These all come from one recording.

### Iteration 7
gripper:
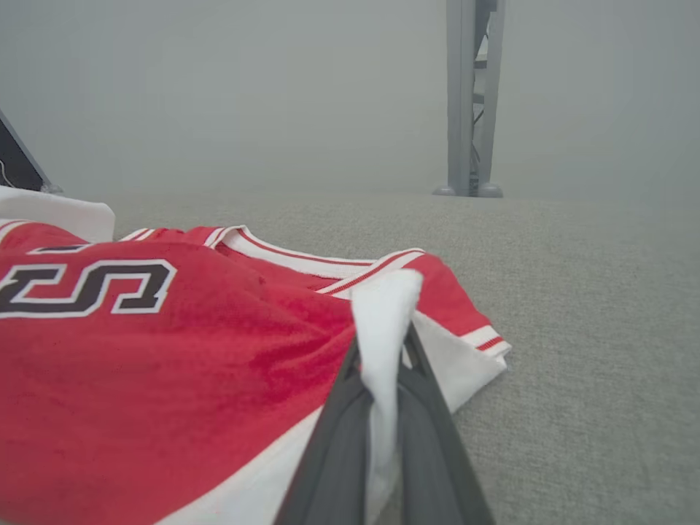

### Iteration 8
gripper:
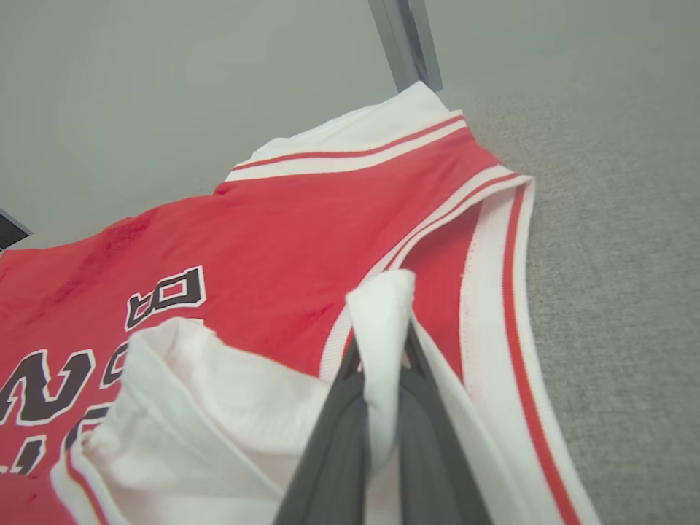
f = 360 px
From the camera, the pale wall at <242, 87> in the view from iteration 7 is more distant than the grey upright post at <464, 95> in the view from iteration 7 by 10.7 centimeters.
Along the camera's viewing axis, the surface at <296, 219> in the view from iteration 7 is 30.3 centimeters out.
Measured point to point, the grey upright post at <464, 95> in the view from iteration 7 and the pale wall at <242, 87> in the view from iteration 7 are 35.9 centimeters apart.
